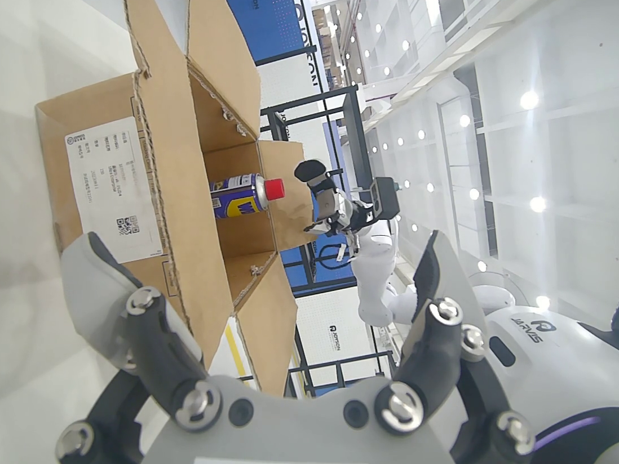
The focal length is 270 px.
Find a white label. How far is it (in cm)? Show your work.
Position in the image: (111, 180)
Edges: (98, 126), (128, 262)
Apparent span = sqrt((128 - 98)^2 + (262 - 126)^2) = 139 px
Actual span: about 12.7 cm
Depth = focal length * actual span / apparent span = 270 * 12.7 / 139 = 24.7 cm
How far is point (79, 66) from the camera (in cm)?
30.7
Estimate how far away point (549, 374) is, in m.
0.357
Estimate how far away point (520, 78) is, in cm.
386.8
